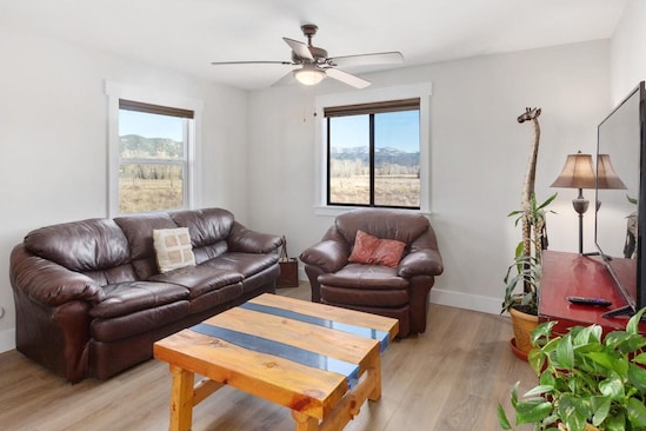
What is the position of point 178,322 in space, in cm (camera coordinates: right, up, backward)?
(-111, -81, -292)

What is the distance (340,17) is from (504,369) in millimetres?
2728

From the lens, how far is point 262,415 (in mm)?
2136

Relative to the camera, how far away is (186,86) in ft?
13.7

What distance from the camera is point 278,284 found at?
14.6 feet

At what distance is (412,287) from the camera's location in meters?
3.09

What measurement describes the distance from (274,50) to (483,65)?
1.97 meters

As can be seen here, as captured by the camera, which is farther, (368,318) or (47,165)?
(47,165)

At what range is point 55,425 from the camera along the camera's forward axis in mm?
2041

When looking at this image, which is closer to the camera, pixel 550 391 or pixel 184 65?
pixel 550 391

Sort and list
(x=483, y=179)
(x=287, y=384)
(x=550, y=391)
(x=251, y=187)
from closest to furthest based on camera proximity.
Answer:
(x=550, y=391) < (x=287, y=384) < (x=483, y=179) < (x=251, y=187)

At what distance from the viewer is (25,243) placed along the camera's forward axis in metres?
2.77

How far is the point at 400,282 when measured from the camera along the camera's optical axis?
3048mm

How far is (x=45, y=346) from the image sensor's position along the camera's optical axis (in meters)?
2.55

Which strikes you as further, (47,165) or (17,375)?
(47,165)

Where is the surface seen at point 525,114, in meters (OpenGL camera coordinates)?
(1.70, 0.84, -3.10)

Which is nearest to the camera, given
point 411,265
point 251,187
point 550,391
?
point 550,391

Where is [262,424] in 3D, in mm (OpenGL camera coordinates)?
(-322, -1123, -2056)

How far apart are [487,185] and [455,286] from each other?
1.07 metres

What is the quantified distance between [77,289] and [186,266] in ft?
3.70

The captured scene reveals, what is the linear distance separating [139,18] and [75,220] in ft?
5.89

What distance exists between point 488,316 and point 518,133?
1727 millimetres

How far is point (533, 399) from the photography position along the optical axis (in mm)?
898
